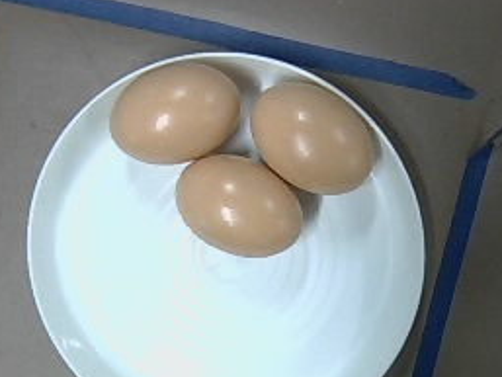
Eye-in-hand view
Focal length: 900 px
[request] Please work out how wide the brown egg located at (237, 204) is. Reply in plain English.
[reply] To fit around the brown egg located at (237, 204), the fingers should spread 4.0 cm.
[request] I'm curious how long the brown egg located at (237, 204) is. Reply in plain English.
[reply] The actual length of the brown egg located at (237, 204) is close to 5.6 cm.
